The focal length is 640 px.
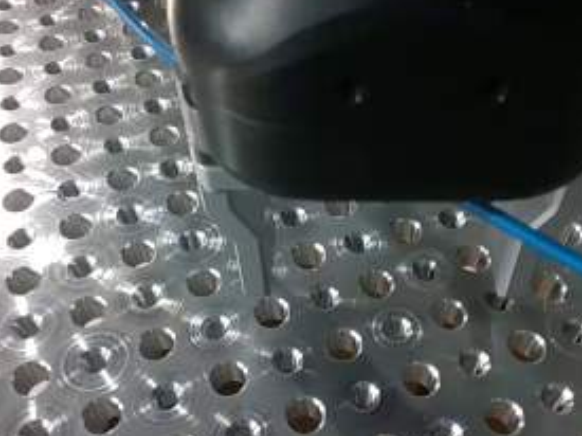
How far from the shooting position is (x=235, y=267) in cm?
17.2

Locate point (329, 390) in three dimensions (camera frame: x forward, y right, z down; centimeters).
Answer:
(14.8, 0.9, 4.0)

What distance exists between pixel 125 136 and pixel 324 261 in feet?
0.253

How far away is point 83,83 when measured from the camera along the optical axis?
22.0cm

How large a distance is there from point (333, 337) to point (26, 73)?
0.141 m

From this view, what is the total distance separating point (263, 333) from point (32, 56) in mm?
137

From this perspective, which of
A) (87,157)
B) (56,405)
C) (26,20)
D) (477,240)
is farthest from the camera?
(26,20)

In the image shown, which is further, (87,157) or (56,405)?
(87,157)

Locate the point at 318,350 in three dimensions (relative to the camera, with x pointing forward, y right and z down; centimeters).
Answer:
(15.5, 0.7, 3.2)

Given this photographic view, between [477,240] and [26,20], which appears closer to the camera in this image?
[477,240]

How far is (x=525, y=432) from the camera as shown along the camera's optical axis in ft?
0.459

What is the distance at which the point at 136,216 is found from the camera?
18.4 centimetres

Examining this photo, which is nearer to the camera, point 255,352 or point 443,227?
point 255,352

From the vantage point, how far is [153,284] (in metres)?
0.169

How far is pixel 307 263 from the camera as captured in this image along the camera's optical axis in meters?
0.178

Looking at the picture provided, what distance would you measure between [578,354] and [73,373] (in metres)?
0.121

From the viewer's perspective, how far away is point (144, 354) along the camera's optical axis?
0.516 ft

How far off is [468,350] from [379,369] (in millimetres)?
23

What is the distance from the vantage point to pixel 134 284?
169 millimetres

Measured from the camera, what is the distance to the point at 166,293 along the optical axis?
16.7 centimetres

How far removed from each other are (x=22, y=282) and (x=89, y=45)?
0.320ft

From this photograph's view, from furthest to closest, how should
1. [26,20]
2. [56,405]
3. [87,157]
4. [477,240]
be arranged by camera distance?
[26,20], [87,157], [477,240], [56,405]

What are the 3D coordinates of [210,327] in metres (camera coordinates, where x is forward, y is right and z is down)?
(0.161, -0.020, 0.027)
